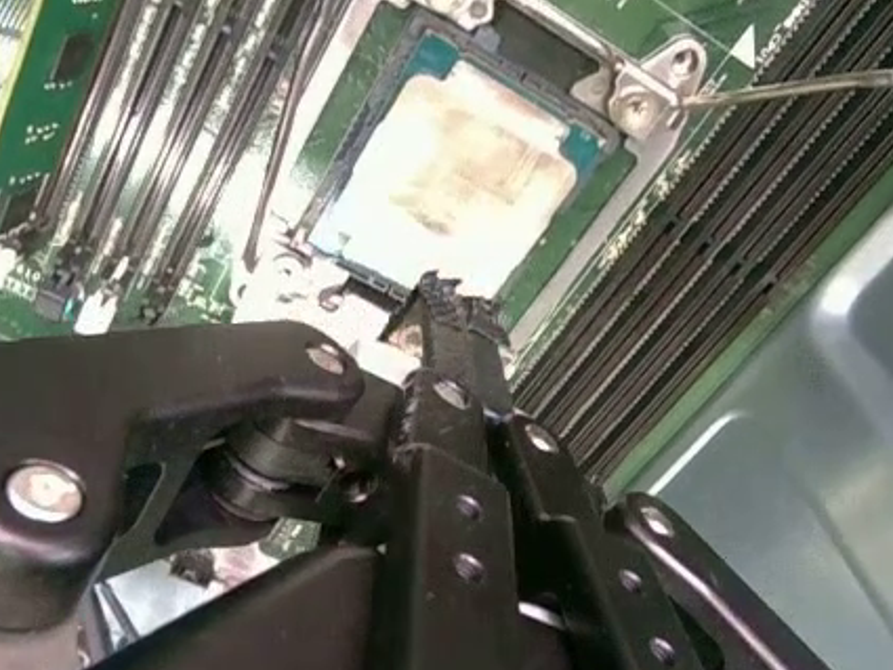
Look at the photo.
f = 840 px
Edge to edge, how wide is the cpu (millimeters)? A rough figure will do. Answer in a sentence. The real width of the cpu is roughly 43 millimeters.
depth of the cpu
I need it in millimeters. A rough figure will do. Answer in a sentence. The cpu lies at roughly 179 millimeters from the camera.
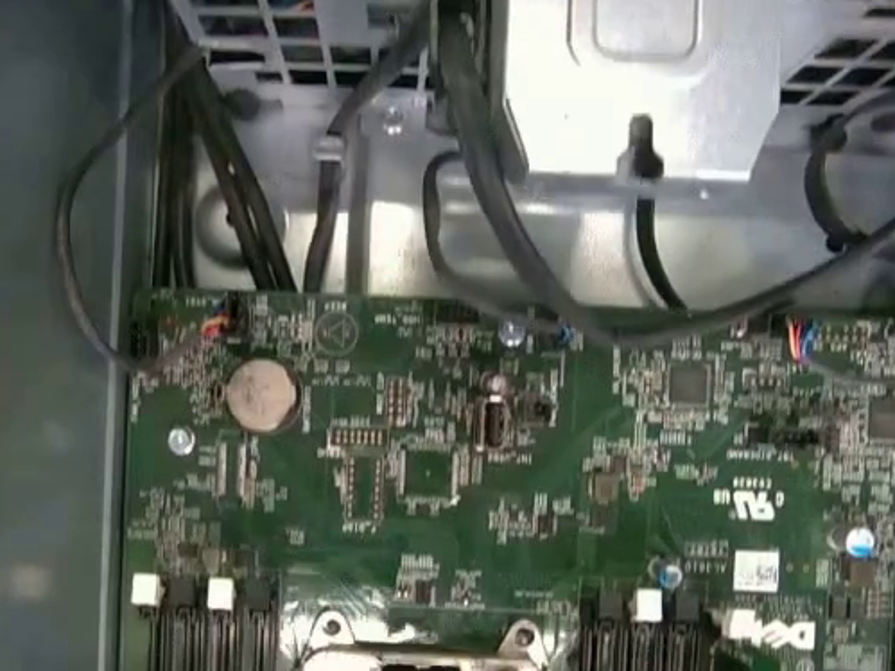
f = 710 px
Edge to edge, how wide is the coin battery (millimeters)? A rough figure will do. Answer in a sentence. The real width of the coin battery is roughly 21 millimeters.
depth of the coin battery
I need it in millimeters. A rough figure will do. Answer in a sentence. The coin battery lies at roughly 201 millimeters from the camera.
